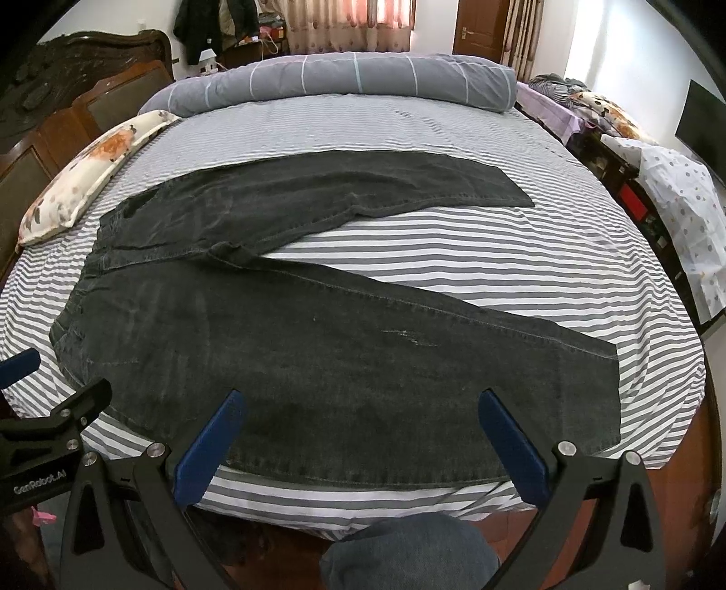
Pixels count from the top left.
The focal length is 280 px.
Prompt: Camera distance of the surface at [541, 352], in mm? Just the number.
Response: 259

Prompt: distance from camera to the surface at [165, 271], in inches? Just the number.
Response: 12

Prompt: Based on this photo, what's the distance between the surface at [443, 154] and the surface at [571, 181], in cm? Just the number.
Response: 39

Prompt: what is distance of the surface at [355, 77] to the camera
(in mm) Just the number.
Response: 712

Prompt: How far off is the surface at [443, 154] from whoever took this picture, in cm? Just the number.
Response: 48

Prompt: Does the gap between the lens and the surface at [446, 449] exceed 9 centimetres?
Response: Yes

